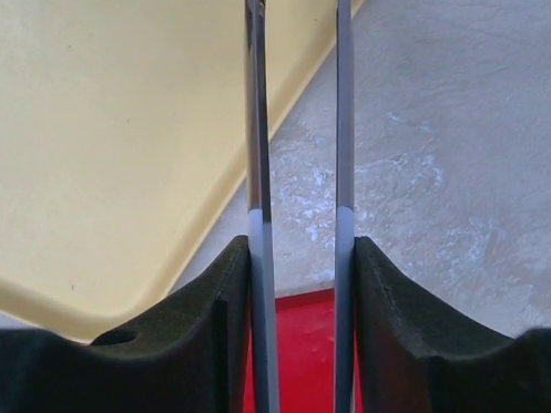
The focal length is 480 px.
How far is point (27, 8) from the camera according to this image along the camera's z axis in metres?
0.20

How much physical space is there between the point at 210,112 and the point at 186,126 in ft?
0.04

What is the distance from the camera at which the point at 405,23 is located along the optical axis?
21.7 cm

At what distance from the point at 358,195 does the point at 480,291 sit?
0.10 m

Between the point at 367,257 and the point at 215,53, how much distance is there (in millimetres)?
133

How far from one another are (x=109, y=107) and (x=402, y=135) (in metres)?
0.14

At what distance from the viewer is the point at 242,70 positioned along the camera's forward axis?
21.7cm

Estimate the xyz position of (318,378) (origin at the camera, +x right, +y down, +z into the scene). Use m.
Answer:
(0.027, 0.104, 0.292)

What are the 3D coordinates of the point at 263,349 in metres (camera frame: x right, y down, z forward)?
(-0.003, 0.035, 0.120)

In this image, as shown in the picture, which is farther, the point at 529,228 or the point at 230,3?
the point at 529,228

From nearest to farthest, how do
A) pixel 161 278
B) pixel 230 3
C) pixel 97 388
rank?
1. pixel 97 388
2. pixel 230 3
3. pixel 161 278

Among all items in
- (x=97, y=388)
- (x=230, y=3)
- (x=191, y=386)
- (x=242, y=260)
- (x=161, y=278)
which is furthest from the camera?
(x=161, y=278)

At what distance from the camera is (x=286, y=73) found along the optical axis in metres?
0.22

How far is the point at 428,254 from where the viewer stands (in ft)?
0.88

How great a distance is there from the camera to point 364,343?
0.12 m

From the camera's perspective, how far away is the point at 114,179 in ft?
0.77

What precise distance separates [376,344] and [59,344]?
0.07 metres

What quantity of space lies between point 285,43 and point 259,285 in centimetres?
12.9

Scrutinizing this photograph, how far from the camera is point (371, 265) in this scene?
115 millimetres

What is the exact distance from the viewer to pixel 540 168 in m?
0.25

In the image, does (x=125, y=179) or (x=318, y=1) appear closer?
(x=318, y=1)

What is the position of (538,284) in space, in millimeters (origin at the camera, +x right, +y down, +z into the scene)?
(160, 47, 283)

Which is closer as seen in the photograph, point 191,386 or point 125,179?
point 191,386
